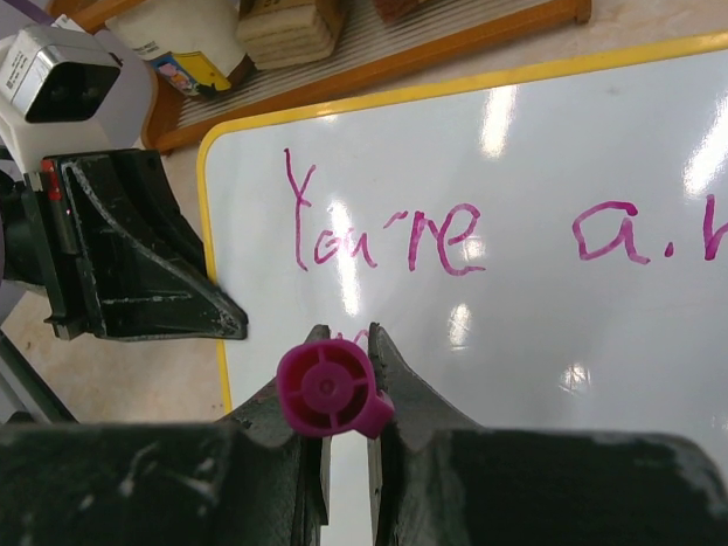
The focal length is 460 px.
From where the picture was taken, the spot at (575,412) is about 17.3 centimeters away.
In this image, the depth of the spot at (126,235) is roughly 23.6 centimeters.
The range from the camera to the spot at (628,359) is 16.1 centimeters.
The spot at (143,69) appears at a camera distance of 63.7 centimeters.
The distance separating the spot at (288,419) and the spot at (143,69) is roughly 70.8 centimeters.
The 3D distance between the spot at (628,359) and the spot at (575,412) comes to 2.8 centimeters.
